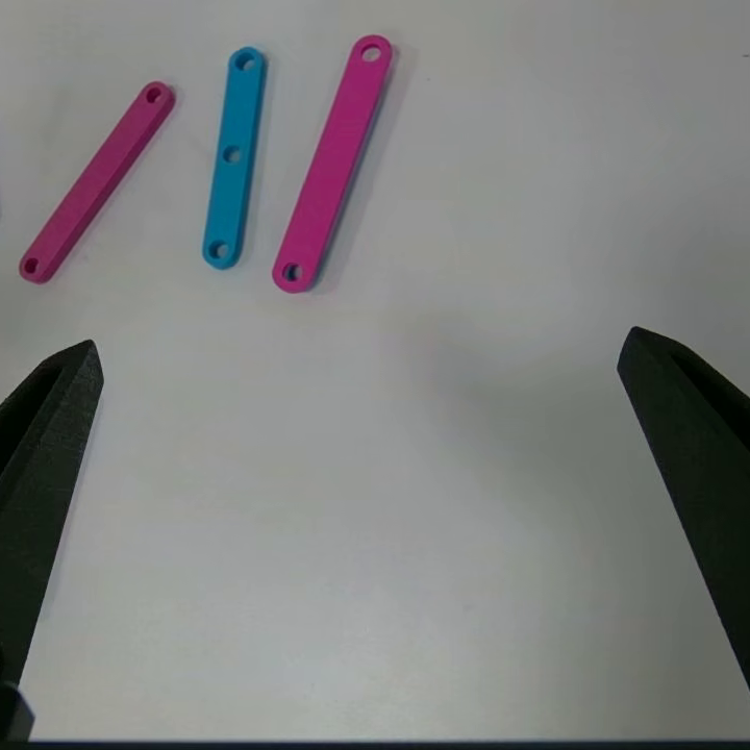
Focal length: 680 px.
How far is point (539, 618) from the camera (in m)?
0.270
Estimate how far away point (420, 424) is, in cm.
29.7
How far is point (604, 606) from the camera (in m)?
0.264
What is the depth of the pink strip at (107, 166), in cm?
36.6
